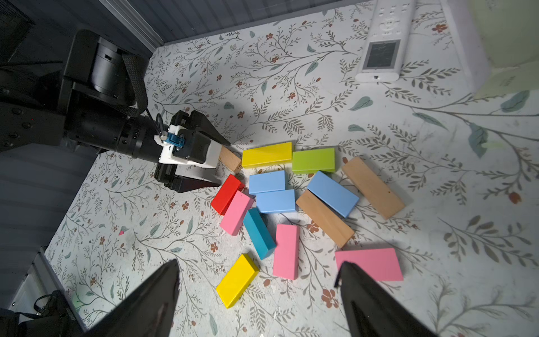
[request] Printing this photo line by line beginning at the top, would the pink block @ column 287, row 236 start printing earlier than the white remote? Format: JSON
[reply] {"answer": "no"}
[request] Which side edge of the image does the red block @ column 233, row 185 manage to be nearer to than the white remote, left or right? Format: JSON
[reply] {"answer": "left"}
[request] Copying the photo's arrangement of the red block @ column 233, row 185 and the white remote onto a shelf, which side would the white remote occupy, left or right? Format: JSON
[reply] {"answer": "right"}
